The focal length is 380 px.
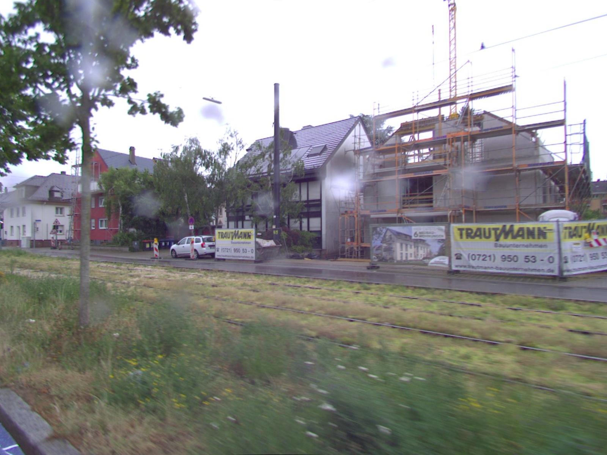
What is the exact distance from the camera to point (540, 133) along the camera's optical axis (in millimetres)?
22120

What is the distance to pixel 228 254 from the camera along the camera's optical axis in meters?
22.6

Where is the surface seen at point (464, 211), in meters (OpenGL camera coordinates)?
(8.31, 0.80, -20.22)

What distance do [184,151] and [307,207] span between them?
1030 centimetres

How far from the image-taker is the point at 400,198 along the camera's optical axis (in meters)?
25.6

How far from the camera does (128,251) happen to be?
36.8 meters

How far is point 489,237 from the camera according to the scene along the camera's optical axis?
1430 cm

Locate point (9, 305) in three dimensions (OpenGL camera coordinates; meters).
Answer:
(-5.22, -1.34, -6.40)

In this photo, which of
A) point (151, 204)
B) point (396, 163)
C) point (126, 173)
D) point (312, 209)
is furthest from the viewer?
point (126, 173)

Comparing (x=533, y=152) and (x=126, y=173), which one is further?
(x=126, y=173)

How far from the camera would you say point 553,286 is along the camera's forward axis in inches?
488

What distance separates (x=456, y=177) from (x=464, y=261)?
10.0 meters

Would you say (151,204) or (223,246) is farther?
(151,204)

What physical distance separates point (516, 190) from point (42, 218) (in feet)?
199

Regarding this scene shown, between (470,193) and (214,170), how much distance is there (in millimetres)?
19715

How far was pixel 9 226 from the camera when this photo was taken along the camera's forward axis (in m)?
58.7

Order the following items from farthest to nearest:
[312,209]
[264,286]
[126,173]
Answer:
[126,173] > [312,209] > [264,286]

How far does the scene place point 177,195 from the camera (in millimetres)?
28247

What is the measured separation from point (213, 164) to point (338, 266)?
1406cm

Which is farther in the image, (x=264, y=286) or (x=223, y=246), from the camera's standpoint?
(x=223, y=246)

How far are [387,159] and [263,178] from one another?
9390 mm

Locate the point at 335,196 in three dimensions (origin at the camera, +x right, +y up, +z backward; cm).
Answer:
(246, 233, -3003)

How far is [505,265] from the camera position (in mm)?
14010
